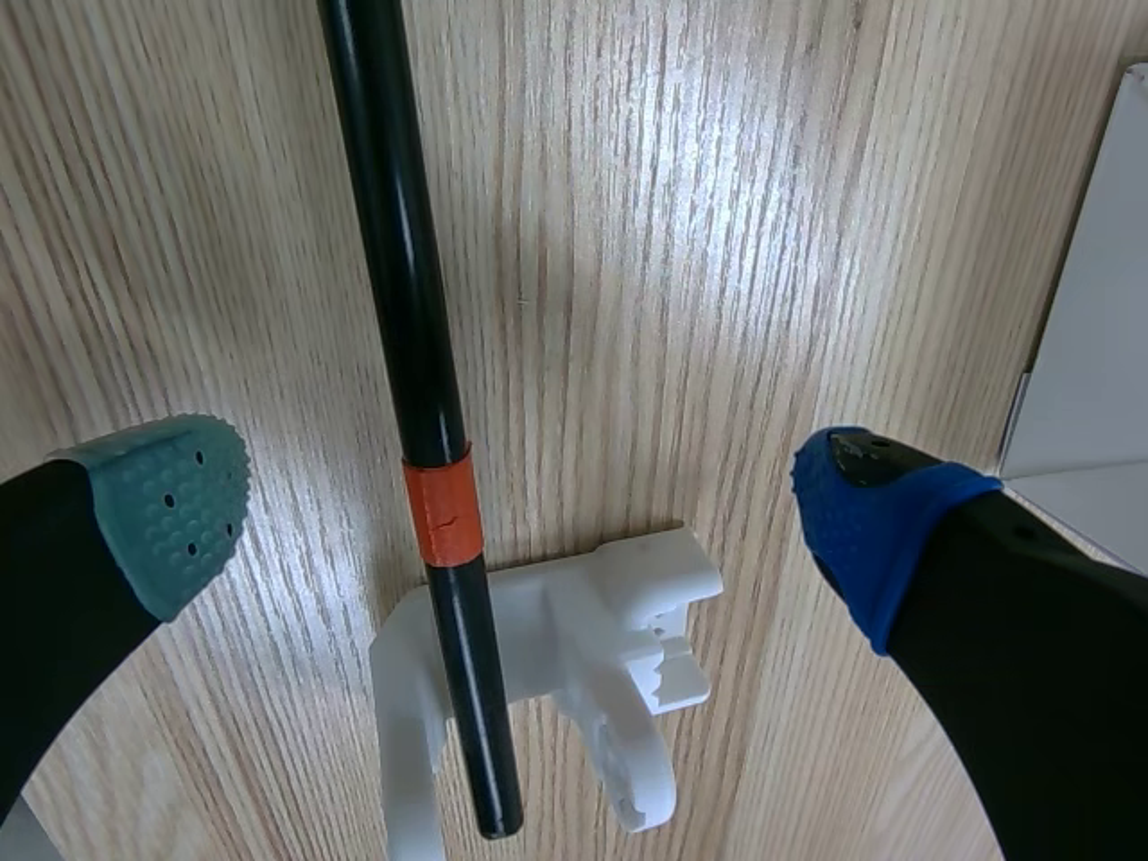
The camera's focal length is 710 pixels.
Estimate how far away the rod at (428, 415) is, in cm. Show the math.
Real size ≈ 1.1 cm
Edges: (397, 421), (461, 410)
Size in the image = √((461 − 397)² + (421 − 410)²) = 65 px
Depth = focal length × real size ÷ size in the image = 710 × 1.1 ÷ 65 = 12.0 cm
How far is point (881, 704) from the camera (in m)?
0.26
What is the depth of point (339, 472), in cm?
15.0
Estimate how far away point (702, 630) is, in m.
0.21
